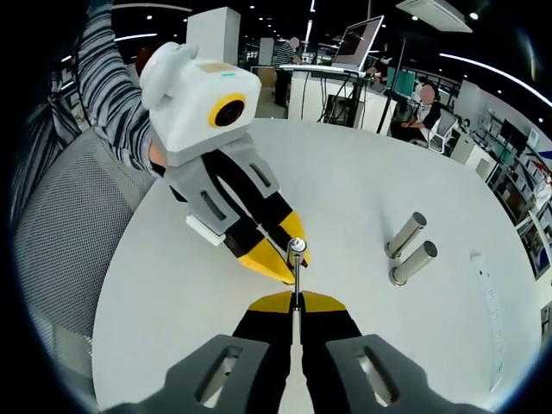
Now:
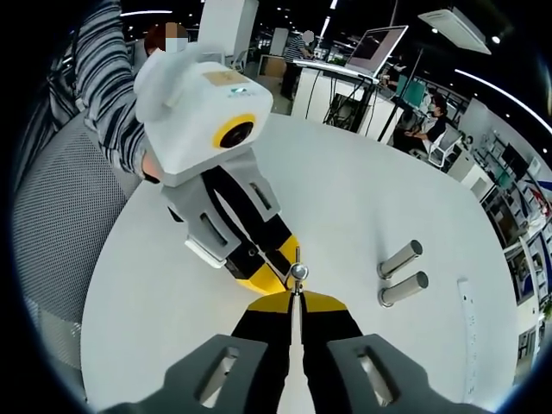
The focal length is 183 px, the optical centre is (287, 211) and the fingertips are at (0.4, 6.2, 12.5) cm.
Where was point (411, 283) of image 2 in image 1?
[420, 255]
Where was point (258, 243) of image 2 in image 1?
[258, 219]
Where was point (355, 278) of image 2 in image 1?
[364, 259]
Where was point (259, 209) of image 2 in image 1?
[258, 186]
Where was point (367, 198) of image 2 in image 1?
[367, 184]
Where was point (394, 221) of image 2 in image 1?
[397, 201]
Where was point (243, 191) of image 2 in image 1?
[242, 170]
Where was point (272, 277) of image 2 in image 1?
[273, 253]
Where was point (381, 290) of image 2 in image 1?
[392, 269]
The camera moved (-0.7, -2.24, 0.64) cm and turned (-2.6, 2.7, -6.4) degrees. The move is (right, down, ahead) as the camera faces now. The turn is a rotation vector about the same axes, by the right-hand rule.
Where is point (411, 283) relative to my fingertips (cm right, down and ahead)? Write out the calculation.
Same point in image 1: (420, 255)
Lens distortion: too large to triangulate
Estimated depth ≈ 13.9 cm
Right of the camera ≈ 12.2 cm
Down from the camera ≈ 7.1 cm
From the fingertips = (right, down, depth) - fingertips = (12.2, 7.1, 13.9) - (0.4, 6.2, 12.5) = (11.8, 0.9, 1.4) cm
Is that point where the fingertips would close? no
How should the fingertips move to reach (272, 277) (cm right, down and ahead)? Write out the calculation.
Same point in image 1: (273, 253)
Lens distortion: small
Without the rotation = (273, 253) rotated by (2.6, -2.7, 6.4) degrees = (260, 242)
Parallax in y = 242 - 277 = -35 px
Pixels from centre = 242 - 211 = 31 px
Depth = (focal length · move down - pixels from centre · move ahead) / parallax = (183 · (-2.24) - 31 · 0.64) / (-35) = (-409.92 - 19.84) / (-35) = -429.76 / (-35) = 12.3 cm
Right of the camera ≈ -1.0 cm
Down from the camera ≈ 4.6 cm
From the fingertips = (right, down, depth) - fingertips = (-1.0, 4.6, 12.3) - (0.4, 6.2, 12.5) = (-1.4, -1.6, -0.2) cm
Is that point where the fingertips would close? maybe
